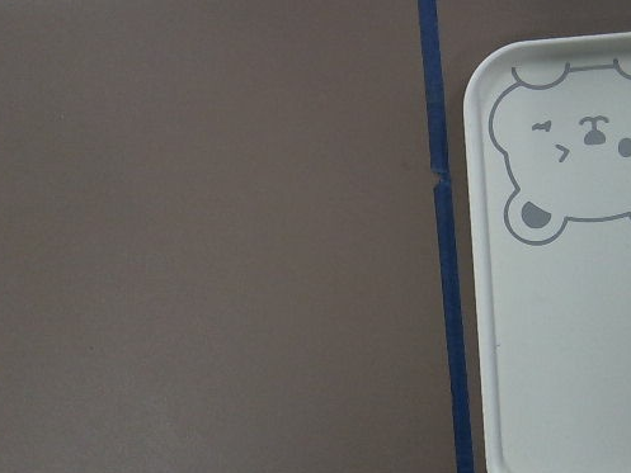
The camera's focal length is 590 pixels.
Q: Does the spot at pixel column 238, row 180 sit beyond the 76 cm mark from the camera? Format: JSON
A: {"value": false}
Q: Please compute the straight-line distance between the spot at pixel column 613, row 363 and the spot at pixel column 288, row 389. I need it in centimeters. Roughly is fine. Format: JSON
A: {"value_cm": 18}
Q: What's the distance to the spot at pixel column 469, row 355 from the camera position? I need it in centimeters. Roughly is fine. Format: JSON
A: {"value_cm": 33}
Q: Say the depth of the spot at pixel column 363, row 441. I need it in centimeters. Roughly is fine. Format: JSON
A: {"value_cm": 35}
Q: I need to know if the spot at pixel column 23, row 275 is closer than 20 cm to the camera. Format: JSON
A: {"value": false}
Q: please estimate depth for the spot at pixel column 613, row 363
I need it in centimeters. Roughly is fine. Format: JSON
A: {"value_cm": 32}
